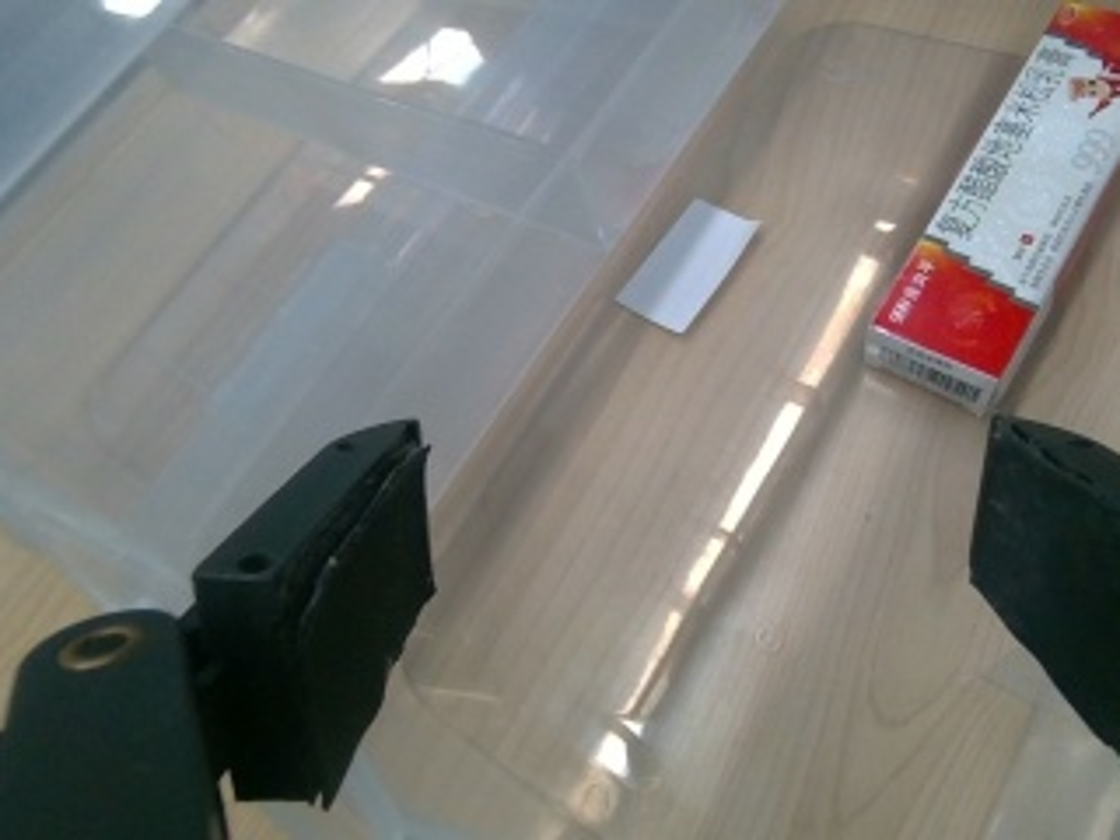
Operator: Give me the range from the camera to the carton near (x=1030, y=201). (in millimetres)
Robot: The camera is 227 millimetres from the carton near (x=1030, y=201).
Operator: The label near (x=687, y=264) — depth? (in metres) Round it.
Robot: The camera is 0.28 metres from the label near (x=687, y=264).
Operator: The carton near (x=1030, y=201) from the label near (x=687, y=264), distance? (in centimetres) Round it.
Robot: Just about 11 centimetres.
